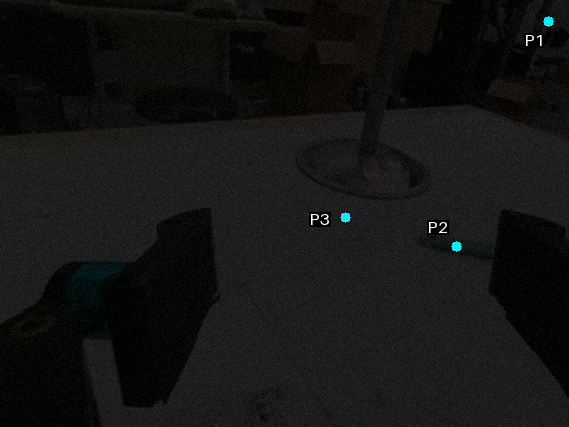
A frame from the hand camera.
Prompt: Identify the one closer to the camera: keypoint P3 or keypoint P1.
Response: Keypoint P3.

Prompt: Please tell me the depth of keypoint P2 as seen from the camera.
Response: Approx. 0.291m.

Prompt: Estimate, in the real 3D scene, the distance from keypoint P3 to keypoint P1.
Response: Approx. 4.095m.

